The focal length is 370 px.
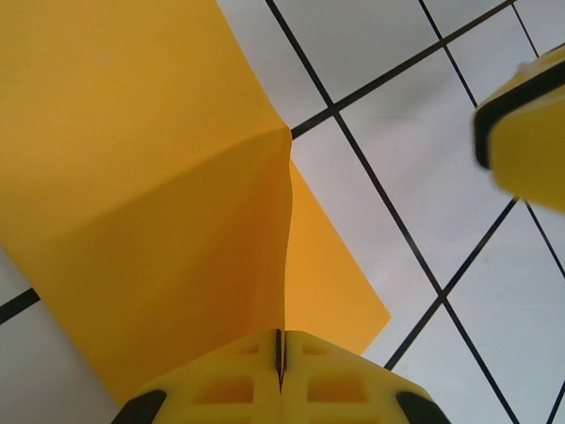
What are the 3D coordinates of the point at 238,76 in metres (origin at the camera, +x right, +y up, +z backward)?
(-0.016, 0.051, -0.140)

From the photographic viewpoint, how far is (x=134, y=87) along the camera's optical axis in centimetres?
12.0

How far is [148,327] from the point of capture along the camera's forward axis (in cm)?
11.0

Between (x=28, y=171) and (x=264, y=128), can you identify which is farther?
(x=264, y=128)

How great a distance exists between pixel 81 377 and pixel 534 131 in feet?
0.398

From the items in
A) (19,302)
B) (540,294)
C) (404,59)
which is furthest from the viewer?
(540,294)

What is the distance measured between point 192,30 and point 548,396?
253mm

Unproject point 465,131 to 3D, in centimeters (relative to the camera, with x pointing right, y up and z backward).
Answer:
(10.2, 4.5, -20.8)

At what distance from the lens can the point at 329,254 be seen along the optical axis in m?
0.147

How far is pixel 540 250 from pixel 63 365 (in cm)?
25.0

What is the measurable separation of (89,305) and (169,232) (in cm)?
3.1

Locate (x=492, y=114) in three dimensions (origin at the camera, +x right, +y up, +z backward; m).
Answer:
(0.050, 0.023, -0.088)

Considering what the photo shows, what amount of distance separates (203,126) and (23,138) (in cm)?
5.4

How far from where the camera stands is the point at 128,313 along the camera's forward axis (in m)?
0.108

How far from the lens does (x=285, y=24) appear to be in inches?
6.15

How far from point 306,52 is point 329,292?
10.1cm

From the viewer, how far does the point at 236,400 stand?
0.232 ft

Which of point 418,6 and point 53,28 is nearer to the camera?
point 53,28

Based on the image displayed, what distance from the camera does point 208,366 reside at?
72mm

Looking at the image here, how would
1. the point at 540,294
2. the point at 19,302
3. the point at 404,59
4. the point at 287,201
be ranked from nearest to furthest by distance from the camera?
the point at 19,302 < the point at 287,201 < the point at 404,59 < the point at 540,294

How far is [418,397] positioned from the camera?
0.202 feet

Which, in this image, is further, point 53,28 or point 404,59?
point 404,59

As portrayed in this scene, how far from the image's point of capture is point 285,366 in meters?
0.072
